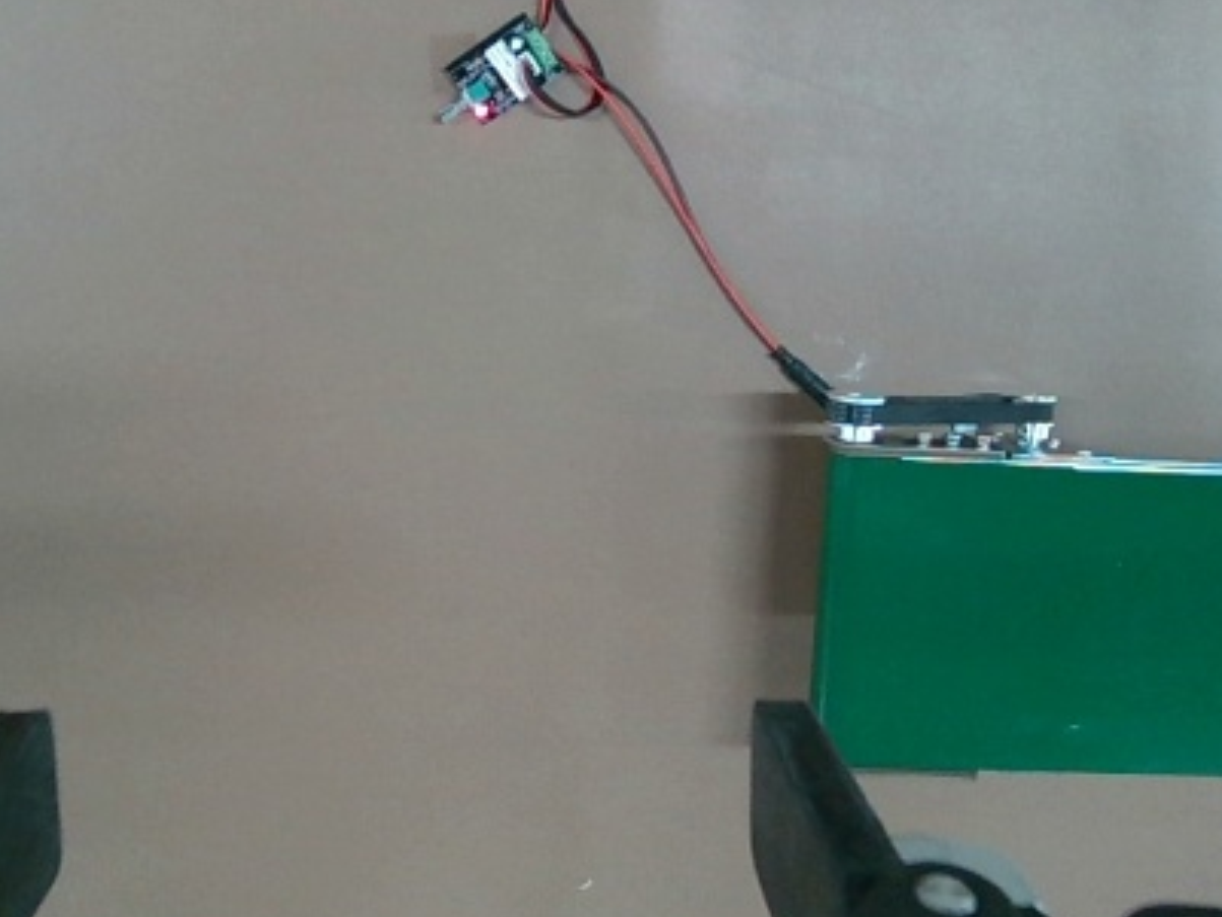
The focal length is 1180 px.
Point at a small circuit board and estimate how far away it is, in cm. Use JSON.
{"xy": [498, 74], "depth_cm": 58.9}
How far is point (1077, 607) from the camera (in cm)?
55.6
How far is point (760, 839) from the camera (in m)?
0.15
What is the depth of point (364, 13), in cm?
59.5
